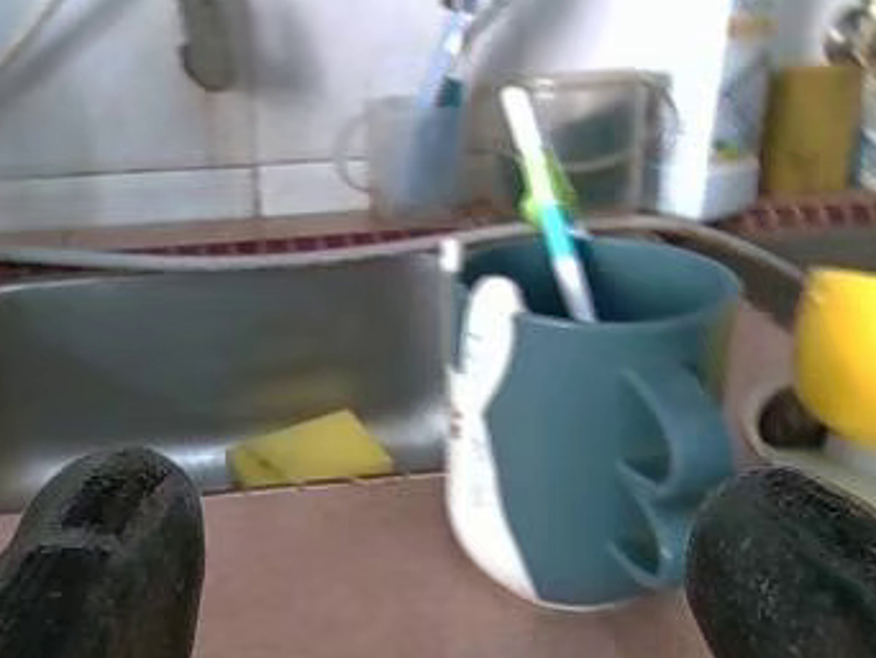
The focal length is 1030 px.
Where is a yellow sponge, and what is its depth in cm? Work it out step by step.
Location: (306, 449)
Edges: (228, 456), (381, 442)
Size in the image = √((381 − 228)² + (456 − 442)²) = 154 px
True size ≈ 10.2 cm
Depth = focal length × true size ÷ size in the image = 1030 × 10.2 ÷ 154 = 68.2 cm
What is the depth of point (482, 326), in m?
0.28
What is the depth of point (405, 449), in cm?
72.0
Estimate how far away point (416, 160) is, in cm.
68.6
